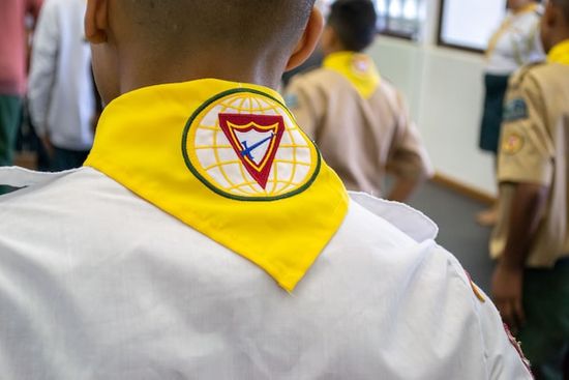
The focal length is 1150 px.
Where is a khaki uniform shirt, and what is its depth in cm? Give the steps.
Position in the image: (358, 129)
Opposite edges: (293, 81), (421, 176)
Size in pixels = √((421 − 293)² + (176 − 81)²) = 159 px
Physical size ≈ 40.0 cm
Distance from the camera = focal length × physical size ÷ size in pixels = 1150 × 40.0 ÷ 159 = 289.3 cm
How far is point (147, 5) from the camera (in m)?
1.403
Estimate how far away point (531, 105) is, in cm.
248.1
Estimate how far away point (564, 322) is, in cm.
256.0
